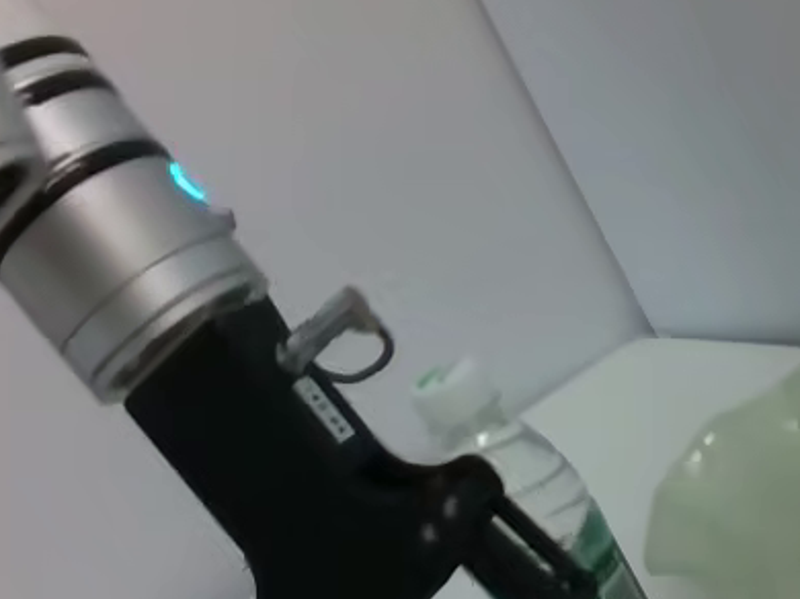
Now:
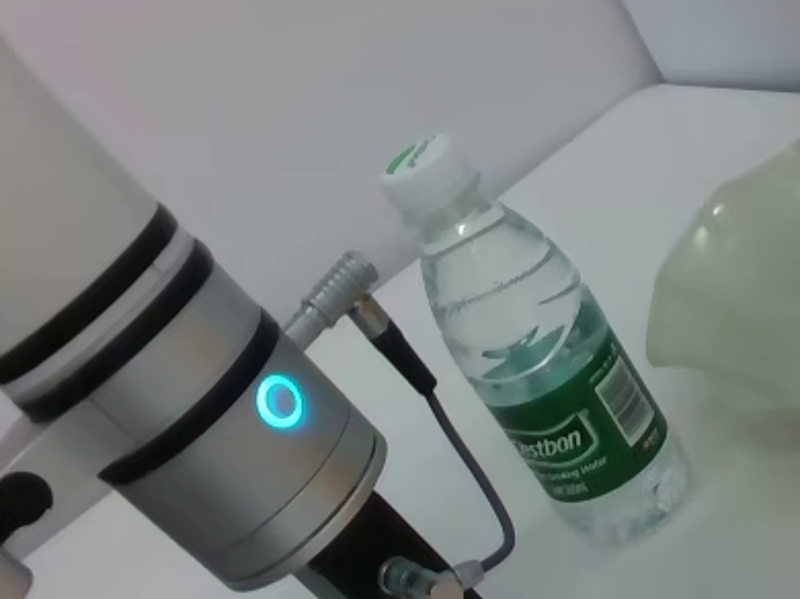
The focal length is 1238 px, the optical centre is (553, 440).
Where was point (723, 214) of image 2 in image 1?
[714, 442]
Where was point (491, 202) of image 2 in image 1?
[509, 418]
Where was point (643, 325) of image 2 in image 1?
[642, 535]
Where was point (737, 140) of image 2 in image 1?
[725, 382]
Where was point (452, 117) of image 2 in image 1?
[460, 355]
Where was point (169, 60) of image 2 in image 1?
hidden
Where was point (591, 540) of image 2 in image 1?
out of view
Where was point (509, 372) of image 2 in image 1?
hidden
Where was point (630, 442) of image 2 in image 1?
out of view
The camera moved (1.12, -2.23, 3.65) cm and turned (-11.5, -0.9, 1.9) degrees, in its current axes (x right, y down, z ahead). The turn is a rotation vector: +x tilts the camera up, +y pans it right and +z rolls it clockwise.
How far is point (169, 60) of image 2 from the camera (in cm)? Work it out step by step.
Match in image 1: hidden, so can't triangulate
Depth by eye ≈ 81.1 cm
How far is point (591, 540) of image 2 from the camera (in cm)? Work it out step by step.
Match in image 1: out of view, so can't triangulate
Depth by eye ≈ 52.2 cm
